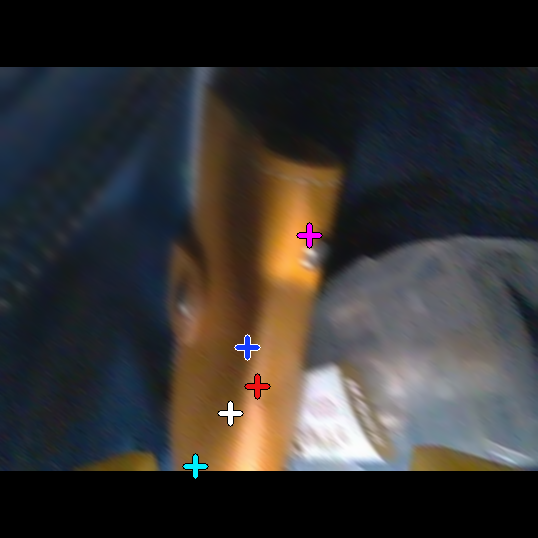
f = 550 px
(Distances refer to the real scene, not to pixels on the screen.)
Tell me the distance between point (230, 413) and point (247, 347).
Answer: 17 mm
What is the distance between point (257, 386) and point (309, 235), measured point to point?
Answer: 34 mm
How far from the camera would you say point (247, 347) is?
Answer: 116 mm
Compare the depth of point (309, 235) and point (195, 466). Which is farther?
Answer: Point (195, 466)
